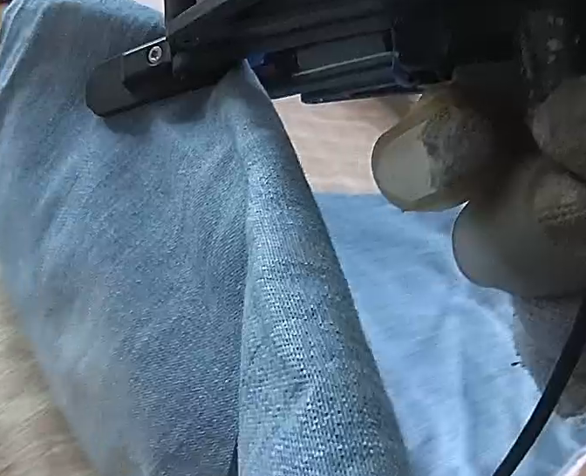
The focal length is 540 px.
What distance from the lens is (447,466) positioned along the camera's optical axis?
0.265 metres

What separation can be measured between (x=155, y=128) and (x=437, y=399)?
23.1cm

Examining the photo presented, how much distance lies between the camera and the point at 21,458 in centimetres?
18.3

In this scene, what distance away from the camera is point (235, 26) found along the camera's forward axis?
10.9 centimetres

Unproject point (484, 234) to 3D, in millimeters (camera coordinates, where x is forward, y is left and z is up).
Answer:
(92, -34, 1)

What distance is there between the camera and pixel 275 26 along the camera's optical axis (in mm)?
109

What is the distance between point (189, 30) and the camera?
109 millimetres

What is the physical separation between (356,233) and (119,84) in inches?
10.18

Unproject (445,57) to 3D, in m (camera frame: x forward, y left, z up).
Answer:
(0.099, -0.030, 0.036)

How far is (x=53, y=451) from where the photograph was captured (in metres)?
0.192

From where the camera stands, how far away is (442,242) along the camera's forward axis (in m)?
0.426

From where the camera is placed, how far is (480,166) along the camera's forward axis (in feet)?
0.302

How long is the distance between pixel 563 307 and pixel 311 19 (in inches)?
2.95

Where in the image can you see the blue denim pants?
[178,279]

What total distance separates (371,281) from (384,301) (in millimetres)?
18
